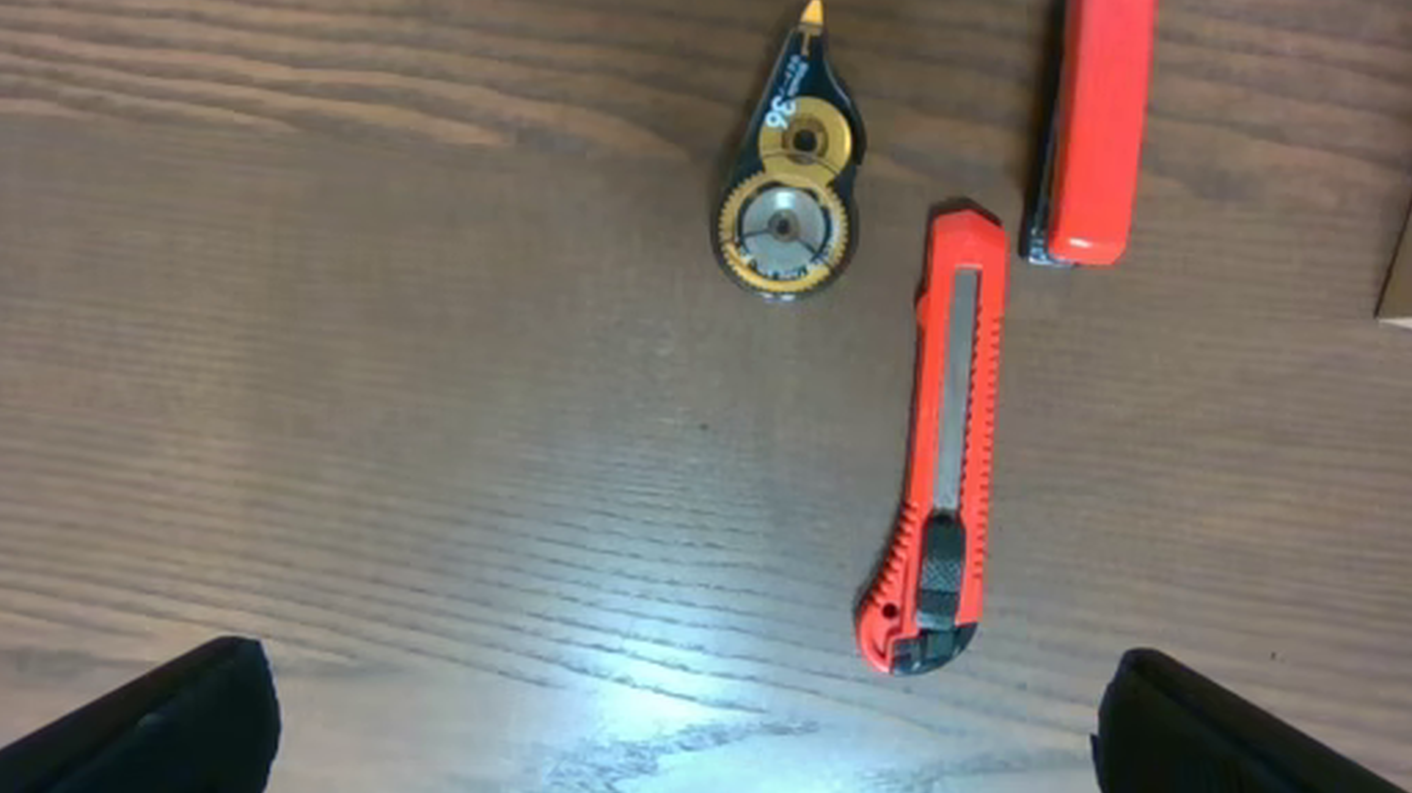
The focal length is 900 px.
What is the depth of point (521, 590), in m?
0.304
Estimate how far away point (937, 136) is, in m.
0.292
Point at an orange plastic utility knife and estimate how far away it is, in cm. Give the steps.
Location: (923, 598)
Edge pixels: (908, 673), (993, 221)
Size in the image = sqrt((993 - 908)^2 + (673 - 221)^2) = 460 px
Physical size: about 14.6 cm
Depth = focal length * physical size / size in the image = 900 * 14.6 / 460 = 28.6 cm
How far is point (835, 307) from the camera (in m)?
0.295
